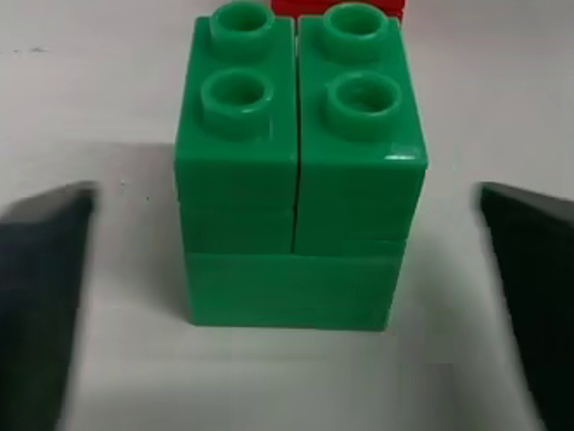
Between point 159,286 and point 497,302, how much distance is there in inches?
2.07

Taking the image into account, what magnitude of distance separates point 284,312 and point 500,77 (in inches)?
3.07

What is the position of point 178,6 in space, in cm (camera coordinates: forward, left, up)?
(16.1, 2.6, 5.1)

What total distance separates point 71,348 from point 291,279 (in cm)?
3.1

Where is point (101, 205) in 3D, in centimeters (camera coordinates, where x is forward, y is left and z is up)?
(11.9, 3.3, 0.2)

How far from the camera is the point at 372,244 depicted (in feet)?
0.303

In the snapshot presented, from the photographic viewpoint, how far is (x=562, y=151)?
13.3 cm

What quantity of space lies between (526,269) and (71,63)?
0.333 ft

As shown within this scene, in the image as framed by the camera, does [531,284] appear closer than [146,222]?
Yes

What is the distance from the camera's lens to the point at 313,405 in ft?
0.321

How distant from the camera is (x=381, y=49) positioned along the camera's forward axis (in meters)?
0.095

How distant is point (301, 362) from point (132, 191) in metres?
0.044

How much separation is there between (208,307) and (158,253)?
0.055 ft

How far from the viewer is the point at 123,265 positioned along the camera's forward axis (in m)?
0.111

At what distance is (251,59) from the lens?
94 millimetres

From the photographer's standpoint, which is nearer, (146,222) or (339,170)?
(339,170)

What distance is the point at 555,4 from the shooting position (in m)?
0.168

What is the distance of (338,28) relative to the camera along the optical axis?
0.327 ft

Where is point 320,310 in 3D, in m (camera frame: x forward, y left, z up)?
(0.102, -0.005, -0.014)

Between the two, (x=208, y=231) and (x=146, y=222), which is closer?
(x=208, y=231)

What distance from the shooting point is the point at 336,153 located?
8.4 cm
